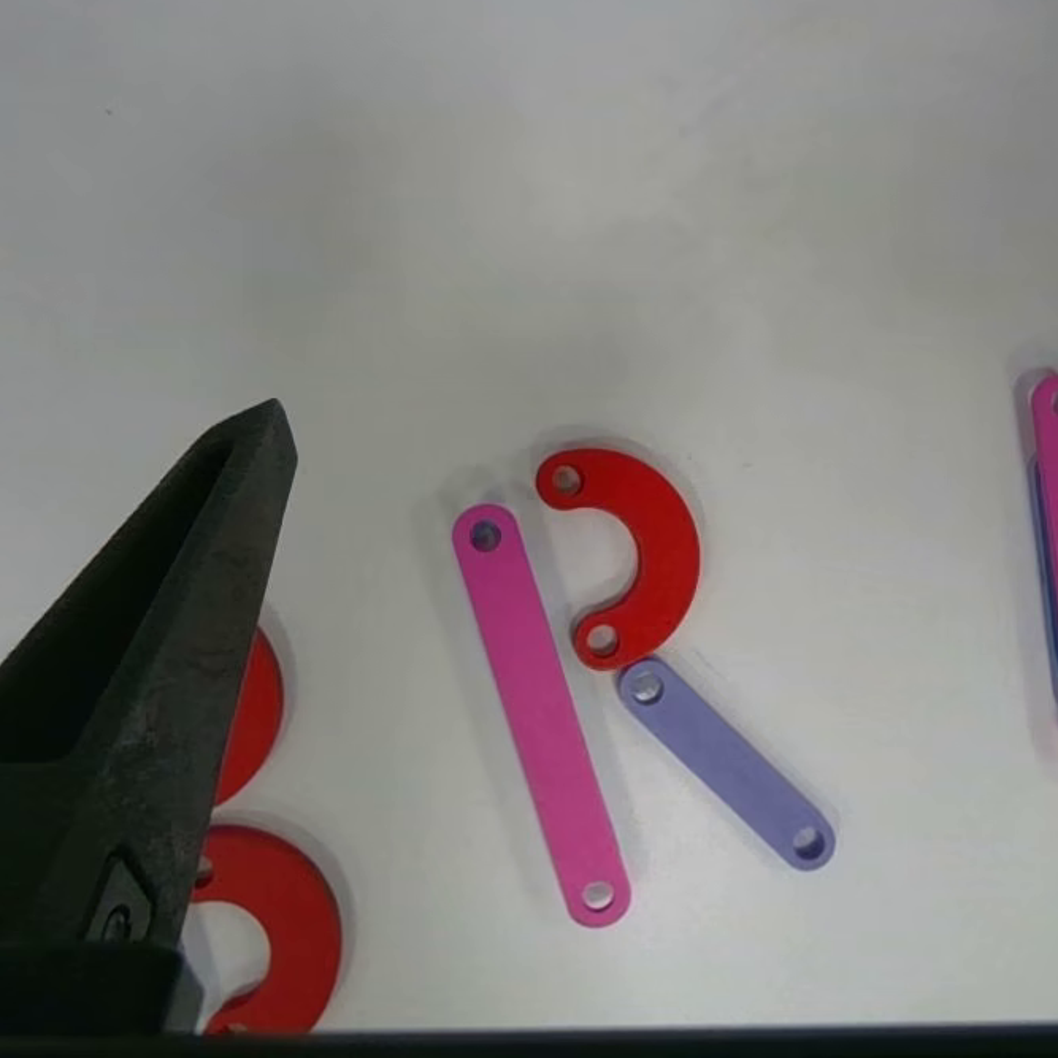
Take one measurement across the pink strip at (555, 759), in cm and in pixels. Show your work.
Physical size ≈ 13.2 cm
Edges: (477, 506), (606, 924)
Size in pixels = sqrt((606 - 477)^2 + (924 - 506)^2) = 437 px
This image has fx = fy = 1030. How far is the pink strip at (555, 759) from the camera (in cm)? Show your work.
Distance = focal length * physical size / size in pixels = 1030 * 13.2 / 437 = 31.1 cm
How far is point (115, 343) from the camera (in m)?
0.309
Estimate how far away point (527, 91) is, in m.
0.324
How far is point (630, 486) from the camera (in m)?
0.318
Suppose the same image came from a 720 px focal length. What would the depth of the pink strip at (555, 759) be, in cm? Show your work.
Distance = focal length * physical size / size in pixels = 720 * 13.2 / 437 = 21.7 cm
